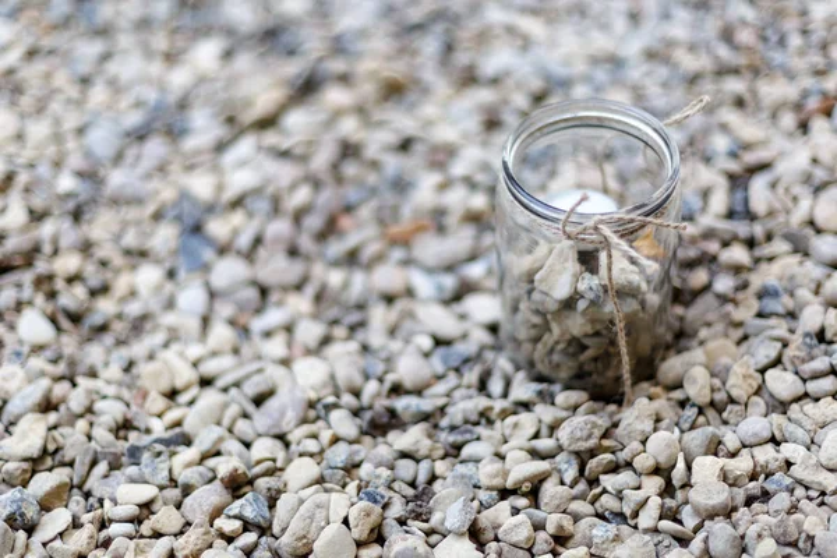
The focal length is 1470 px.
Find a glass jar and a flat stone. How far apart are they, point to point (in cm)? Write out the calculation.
Glass jar: at (575, 260), depth ~ 64.6 cm
Flat stone: at (560, 271), depth ~ 65.0 cm
Difference across the image ~ 0.8 cm
Depth difference = 65.0 - 64.6 = 0.4 cm
Straight-line distance = sqrt(difference across the image**2 + depth difference**2) = sqrt(0.8**2 + 0.4**2) = 0.9 cm
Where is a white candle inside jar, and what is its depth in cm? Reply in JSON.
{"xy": [586, 205], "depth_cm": 67.6}
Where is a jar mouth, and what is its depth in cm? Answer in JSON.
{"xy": [590, 120], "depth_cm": 68.9}
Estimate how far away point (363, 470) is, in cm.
66.9
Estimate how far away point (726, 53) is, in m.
0.829
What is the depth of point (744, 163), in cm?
76.6
